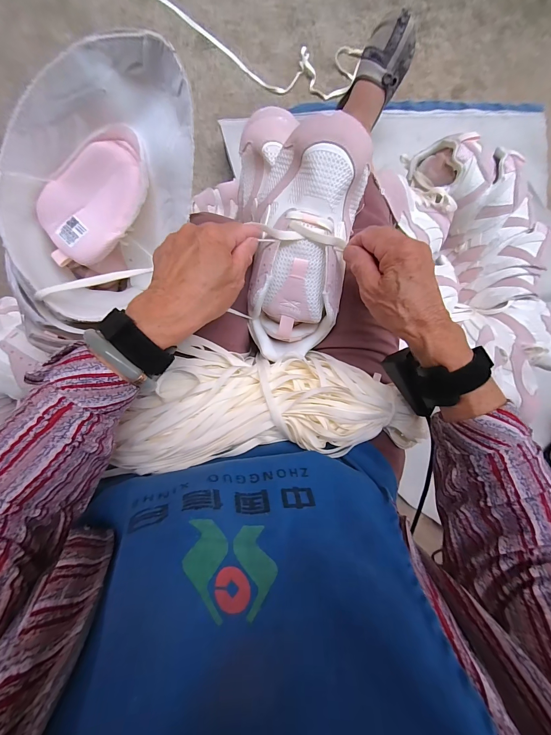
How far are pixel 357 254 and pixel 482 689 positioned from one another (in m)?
0.310

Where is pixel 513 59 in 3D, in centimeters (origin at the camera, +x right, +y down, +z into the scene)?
(55.2, -71.5, 69.5)

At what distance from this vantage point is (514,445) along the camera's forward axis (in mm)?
235

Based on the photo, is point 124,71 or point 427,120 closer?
point 124,71

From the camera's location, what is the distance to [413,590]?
201 millimetres

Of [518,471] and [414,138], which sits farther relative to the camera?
[414,138]

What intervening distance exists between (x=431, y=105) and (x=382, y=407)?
30.66 inches

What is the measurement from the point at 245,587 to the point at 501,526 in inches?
8.21

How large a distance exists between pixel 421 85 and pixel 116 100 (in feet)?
2.436

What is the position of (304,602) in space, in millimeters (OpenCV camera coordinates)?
(18, 149, 190)

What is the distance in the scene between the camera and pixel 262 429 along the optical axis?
12.69 inches

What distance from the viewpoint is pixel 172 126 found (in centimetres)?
25.7

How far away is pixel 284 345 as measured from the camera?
0.383 m

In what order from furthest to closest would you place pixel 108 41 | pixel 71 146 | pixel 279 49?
pixel 279 49 → pixel 71 146 → pixel 108 41

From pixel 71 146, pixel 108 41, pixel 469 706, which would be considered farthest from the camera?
pixel 71 146

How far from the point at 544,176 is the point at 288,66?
65.4 centimetres

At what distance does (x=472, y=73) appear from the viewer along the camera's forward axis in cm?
68.2

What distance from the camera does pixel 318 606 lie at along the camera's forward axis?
187 millimetres

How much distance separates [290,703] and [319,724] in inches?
0.57

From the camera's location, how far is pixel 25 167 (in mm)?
260

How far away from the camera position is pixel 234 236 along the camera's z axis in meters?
0.265

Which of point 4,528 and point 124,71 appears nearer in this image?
point 4,528

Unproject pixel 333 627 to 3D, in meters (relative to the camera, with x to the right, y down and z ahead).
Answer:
(0.034, 0.153, 0.175)
